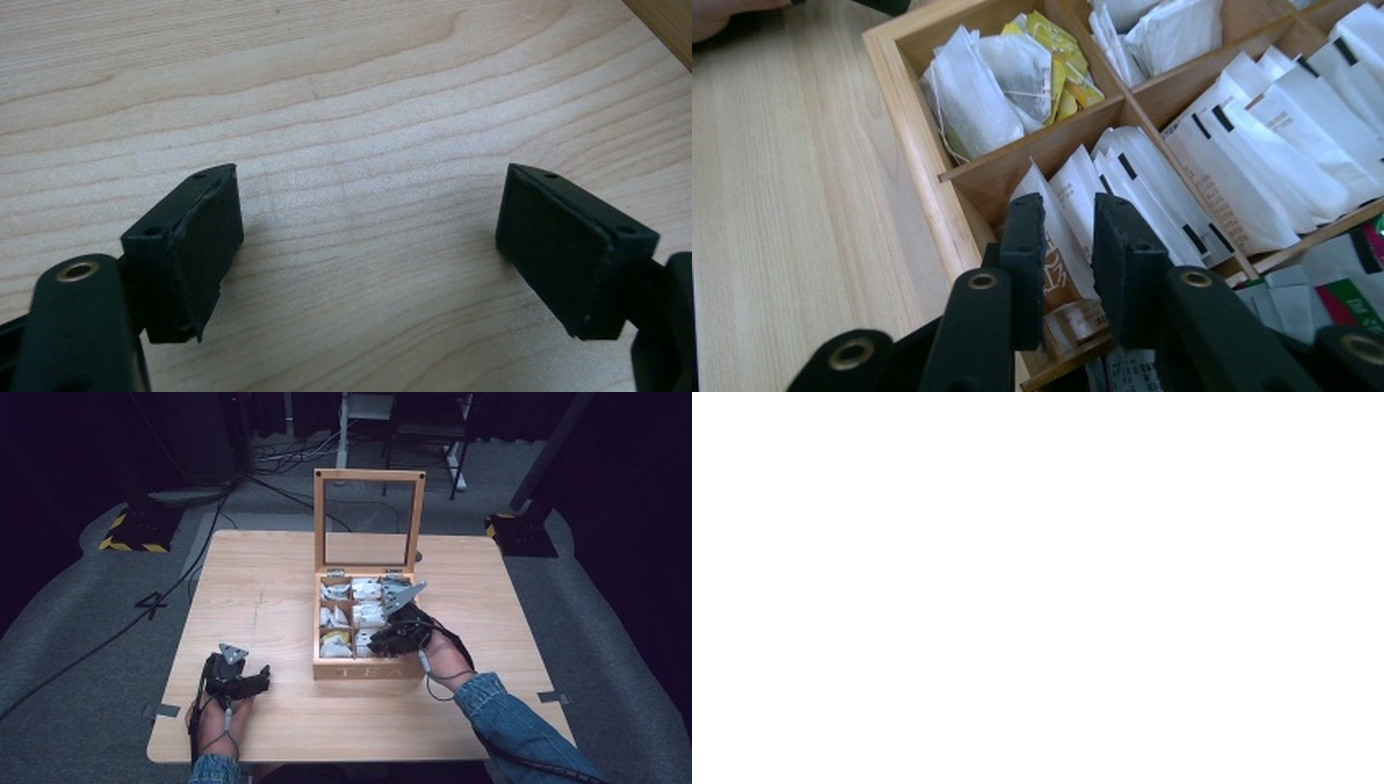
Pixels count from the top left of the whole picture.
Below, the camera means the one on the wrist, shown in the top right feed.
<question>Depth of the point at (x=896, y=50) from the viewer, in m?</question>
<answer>Around 0.144m</answer>
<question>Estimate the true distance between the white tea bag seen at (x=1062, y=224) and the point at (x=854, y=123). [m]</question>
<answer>Around 0.170m</answer>
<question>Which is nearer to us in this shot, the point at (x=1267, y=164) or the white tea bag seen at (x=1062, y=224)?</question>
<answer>The point at (x=1267, y=164)</answer>
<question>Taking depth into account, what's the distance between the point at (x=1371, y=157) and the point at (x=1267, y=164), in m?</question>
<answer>Around 0.033m</answer>
